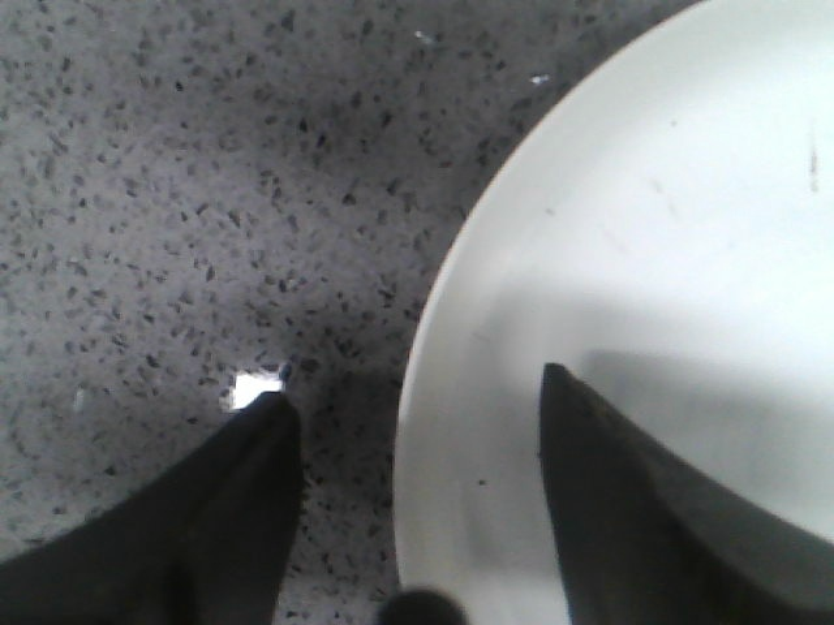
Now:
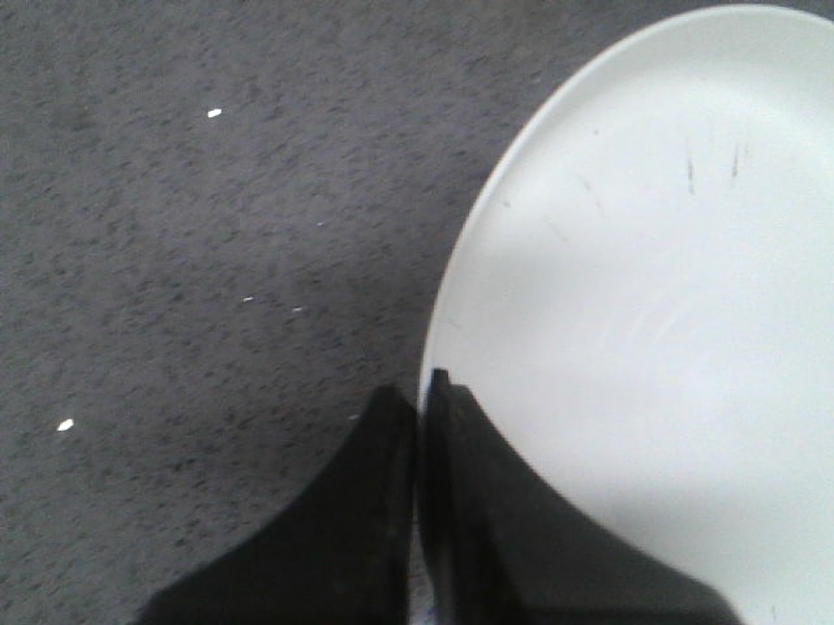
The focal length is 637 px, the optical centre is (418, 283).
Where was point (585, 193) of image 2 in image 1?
moved
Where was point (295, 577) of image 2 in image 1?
on the gripper
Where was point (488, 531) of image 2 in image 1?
on the gripper
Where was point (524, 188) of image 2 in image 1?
moved
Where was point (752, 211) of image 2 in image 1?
out of view
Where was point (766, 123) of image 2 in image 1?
out of view
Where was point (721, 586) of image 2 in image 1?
out of view
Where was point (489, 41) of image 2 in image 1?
out of view
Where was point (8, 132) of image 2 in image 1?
out of view
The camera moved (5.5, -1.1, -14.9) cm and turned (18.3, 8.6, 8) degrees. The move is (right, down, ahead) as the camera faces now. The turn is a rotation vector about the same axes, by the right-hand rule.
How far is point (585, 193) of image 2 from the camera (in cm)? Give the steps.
In image 1: it moved, so can't triangulate
Estimated depth ≈ 15.7 cm
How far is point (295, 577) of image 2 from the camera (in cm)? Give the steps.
In image 1: it moves with the camera, so can't triangulate
Estimated depth ≈ 6.0 cm
